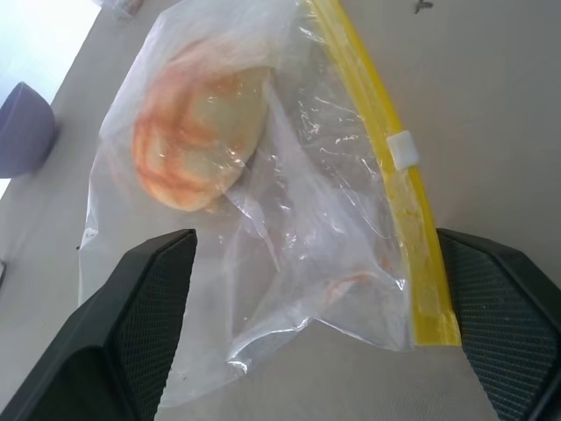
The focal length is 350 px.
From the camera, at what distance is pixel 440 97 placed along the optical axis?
11.6 cm

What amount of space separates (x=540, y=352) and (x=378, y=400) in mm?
52

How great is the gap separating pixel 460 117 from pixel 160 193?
0.437ft

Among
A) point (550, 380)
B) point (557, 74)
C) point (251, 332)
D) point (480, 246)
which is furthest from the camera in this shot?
point (251, 332)

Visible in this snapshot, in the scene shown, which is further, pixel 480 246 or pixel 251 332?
pixel 251 332

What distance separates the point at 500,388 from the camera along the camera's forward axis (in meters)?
0.070

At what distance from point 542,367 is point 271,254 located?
0.311ft

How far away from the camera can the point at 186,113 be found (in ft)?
0.538

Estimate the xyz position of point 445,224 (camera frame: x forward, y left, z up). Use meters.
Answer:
(0.096, -0.046, -0.004)

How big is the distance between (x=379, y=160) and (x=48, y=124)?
0.473 m

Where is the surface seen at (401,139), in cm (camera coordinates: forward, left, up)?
(10.7, -3.8, 2.2)

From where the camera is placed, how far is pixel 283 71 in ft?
0.514

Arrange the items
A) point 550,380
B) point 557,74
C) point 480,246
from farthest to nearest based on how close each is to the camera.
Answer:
point 557,74 > point 480,246 > point 550,380

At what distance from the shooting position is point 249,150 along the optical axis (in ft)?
0.522

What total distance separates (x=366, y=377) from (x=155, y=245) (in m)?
0.073

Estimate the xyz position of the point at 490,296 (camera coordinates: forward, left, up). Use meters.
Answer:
(0.073, -0.045, -0.018)

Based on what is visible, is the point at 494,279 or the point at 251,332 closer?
the point at 494,279

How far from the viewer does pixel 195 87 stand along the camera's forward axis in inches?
6.47

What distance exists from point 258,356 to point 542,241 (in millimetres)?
97

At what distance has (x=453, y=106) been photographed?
0.113 meters

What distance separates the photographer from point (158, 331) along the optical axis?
0.071 meters

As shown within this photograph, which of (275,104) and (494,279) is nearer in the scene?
(494,279)

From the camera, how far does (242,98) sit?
0.162 meters
